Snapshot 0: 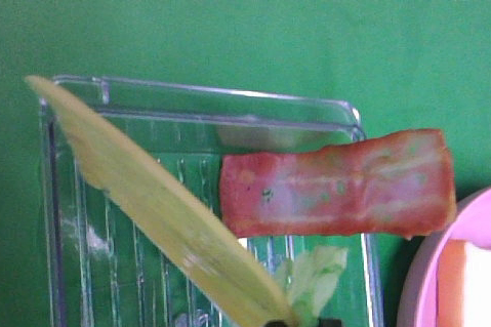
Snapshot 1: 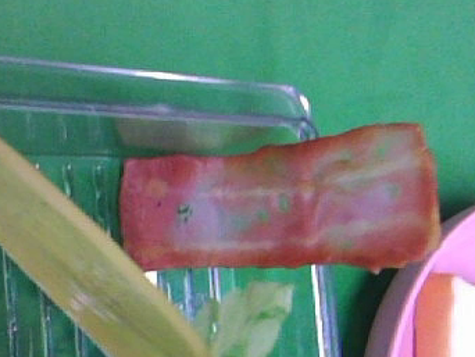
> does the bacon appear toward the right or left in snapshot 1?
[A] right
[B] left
[A] right
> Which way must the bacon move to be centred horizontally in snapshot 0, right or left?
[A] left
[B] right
[A] left
